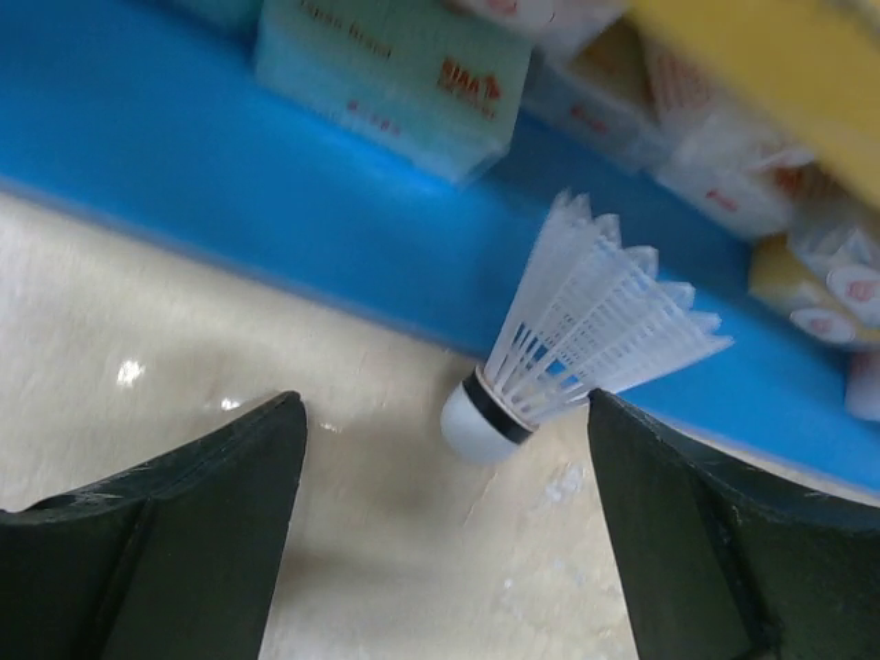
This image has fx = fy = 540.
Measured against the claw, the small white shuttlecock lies right.
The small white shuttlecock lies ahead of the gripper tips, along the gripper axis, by 9 millimeters.
